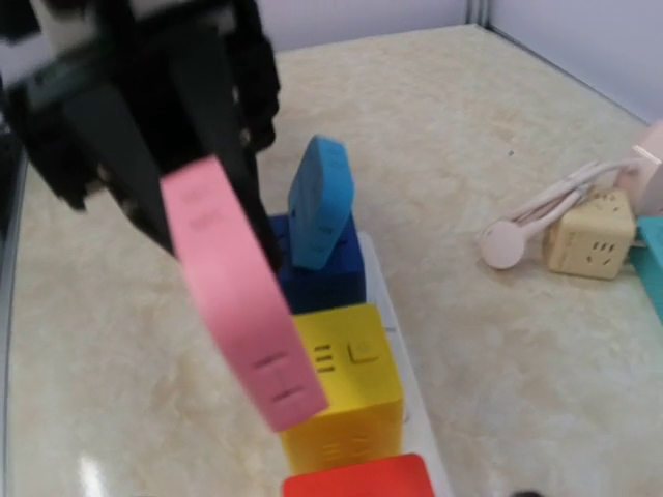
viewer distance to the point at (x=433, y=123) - 22.9 inches
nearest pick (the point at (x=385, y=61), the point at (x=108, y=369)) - the point at (x=108, y=369)
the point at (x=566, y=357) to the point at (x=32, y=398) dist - 14.5 inches
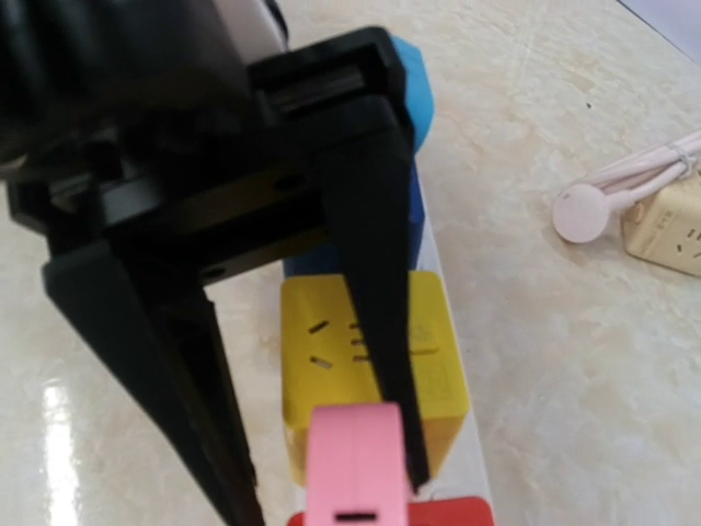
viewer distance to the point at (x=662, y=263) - 13.1 inches
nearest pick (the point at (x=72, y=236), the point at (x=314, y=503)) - the point at (x=314, y=503)
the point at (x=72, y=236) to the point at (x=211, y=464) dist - 2.6 inches
